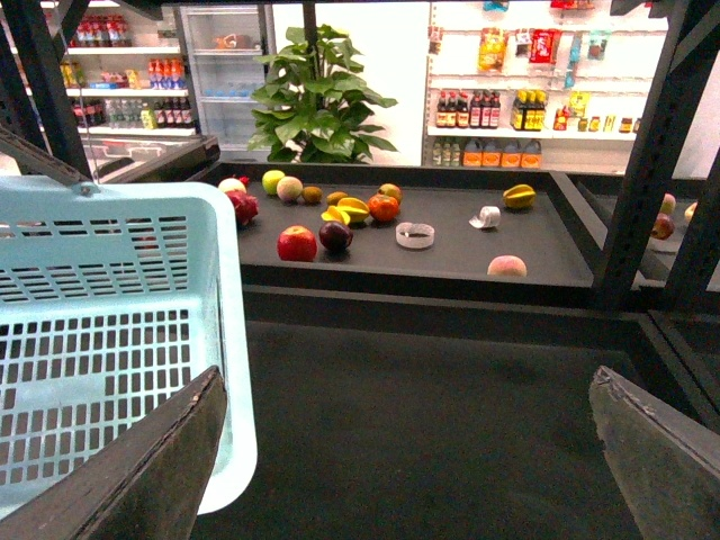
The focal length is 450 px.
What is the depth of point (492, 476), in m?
0.568
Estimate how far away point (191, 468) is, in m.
0.084
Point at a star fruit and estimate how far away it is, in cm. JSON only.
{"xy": [519, 197], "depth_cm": 132.4}
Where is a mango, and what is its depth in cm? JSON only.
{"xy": [352, 204], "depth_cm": 127.6}
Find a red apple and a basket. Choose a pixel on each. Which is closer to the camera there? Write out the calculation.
Red apple: pixel (296, 242), depth ≈ 105.4 cm
Basket: pixel (101, 336), depth ≈ 50.0 cm
Compare the depths: 50.0 < 105.4
Closer to the camera: basket
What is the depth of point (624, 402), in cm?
8.5
